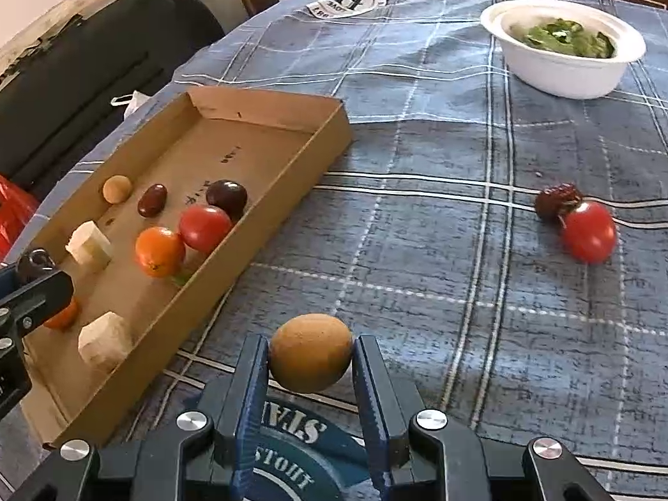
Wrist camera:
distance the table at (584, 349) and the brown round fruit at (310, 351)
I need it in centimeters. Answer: 13.8 cm
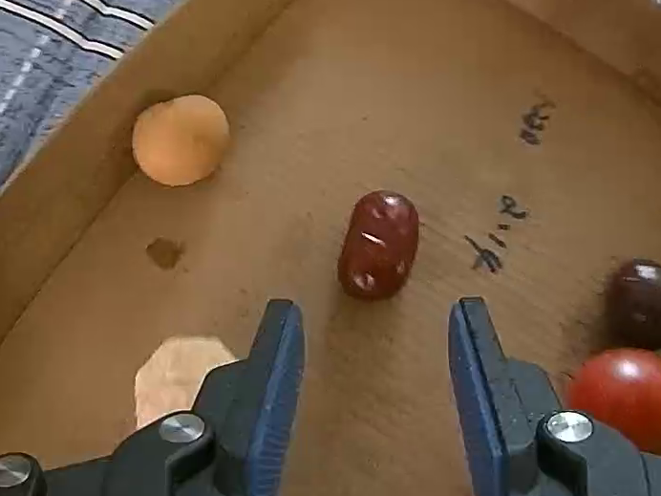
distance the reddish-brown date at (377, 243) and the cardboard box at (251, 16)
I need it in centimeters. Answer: 8.9 cm
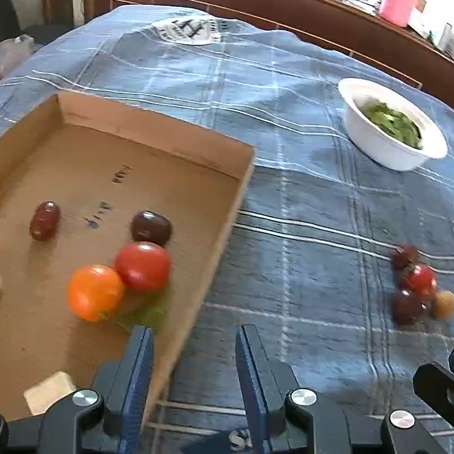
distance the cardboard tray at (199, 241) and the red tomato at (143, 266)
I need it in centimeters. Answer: 6.0 cm
